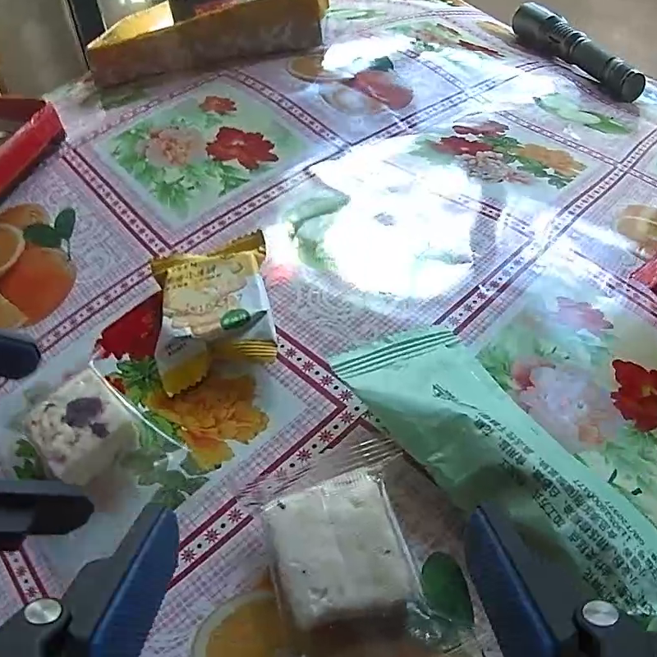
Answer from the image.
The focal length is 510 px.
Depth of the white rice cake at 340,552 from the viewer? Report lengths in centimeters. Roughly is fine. That's 12 cm.
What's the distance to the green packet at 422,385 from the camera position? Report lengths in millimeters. That's 149 mm.
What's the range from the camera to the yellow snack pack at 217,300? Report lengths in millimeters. Estimated at 182 mm.
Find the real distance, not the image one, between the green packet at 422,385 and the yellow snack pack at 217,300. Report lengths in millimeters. Roughly 82 mm in a straight line.
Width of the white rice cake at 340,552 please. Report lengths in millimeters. Maybe 33 mm.
